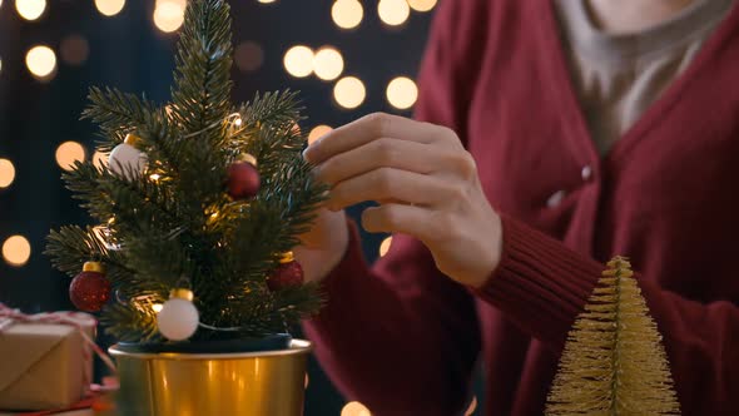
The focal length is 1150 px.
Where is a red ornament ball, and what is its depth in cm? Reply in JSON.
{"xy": [89, 288], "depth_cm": 89.4}
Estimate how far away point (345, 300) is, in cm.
133.0
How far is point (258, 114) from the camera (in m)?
0.974
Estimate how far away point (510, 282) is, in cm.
113.9
